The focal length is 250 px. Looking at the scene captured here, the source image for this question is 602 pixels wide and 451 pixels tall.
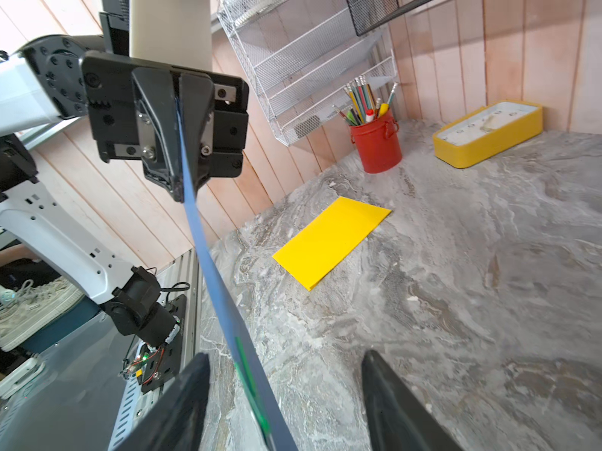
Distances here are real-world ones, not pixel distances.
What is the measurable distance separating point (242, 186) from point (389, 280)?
499 millimetres

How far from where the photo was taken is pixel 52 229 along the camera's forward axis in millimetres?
337

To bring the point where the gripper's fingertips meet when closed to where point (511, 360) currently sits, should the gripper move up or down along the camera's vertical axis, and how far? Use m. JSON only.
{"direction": "down", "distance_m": 0.068}

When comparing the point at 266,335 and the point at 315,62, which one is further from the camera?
the point at 315,62

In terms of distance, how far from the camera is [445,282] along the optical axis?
1.092 feet

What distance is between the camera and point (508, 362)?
0.249 metres

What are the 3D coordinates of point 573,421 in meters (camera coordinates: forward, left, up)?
(0.207, -0.208, -0.139)

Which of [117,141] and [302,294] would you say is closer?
[117,141]

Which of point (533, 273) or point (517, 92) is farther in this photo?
point (517, 92)

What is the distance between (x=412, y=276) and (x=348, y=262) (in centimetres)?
10.7

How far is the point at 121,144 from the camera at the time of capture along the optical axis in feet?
0.522

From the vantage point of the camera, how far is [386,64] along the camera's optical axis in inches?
24.28

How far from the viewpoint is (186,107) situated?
12.7 cm

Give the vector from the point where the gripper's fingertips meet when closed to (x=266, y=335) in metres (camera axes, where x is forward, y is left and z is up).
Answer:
(0.302, 0.051, -0.112)

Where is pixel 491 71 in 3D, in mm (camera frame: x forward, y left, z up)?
(488, -355, 270)

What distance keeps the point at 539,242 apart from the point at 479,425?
21.4 centimetres

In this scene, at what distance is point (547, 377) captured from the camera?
0.754 ft

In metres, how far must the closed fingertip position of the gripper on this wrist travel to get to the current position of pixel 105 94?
0.170

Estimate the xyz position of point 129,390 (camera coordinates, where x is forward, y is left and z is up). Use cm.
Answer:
(44.3, 31.2, -27.9)

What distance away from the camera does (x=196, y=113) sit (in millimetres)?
129

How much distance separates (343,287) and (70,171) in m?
0.717

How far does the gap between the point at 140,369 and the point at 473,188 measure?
0.655 meters

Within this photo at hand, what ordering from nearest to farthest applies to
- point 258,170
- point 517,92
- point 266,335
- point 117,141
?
point 117,141, point 266,335, point 517,92, point 258,170

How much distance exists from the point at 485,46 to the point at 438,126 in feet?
0.573

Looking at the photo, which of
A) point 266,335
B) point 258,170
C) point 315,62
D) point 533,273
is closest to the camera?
point 533,273

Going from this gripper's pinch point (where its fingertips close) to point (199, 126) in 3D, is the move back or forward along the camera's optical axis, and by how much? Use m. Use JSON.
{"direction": "forward", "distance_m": 0.033}

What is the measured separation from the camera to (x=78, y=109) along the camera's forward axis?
232 millimetres
